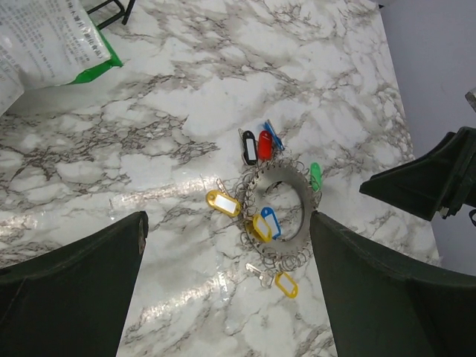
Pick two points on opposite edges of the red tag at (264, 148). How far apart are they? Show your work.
Real size ≈ 4.6 cm
Edge pixels: (264, 130), (264, 160)
Size in pixels = 160 - 130 = 30 px
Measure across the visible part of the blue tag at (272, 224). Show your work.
Real size ≈ 4.6 cm
Edge pixels: (264, 208), (278, 236)
Size in pixels = √((278 - 264)² + (236 - 208)²) = 31 px
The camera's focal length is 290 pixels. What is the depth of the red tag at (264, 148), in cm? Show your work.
Depth = focal length · real size / size in pixels = 290 · 4.6 / 30 = 44.5 cm
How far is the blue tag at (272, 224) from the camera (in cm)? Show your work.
Depth = focal length · real size / size in pixels = 290 · 4.6 / 31 = 43.0 cm
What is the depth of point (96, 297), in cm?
9.8
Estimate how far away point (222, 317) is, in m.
0.347
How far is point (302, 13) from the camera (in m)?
0.532
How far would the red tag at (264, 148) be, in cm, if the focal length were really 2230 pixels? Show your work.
Depth = focal length · real size / size in pixels = 2230 · 4.6 / 30 = 341.9 cm
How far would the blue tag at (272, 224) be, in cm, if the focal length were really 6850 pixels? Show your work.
Depth = focal length · real size / size in pixels = 6850 · 4.6 / 31 = 1016.5 cm
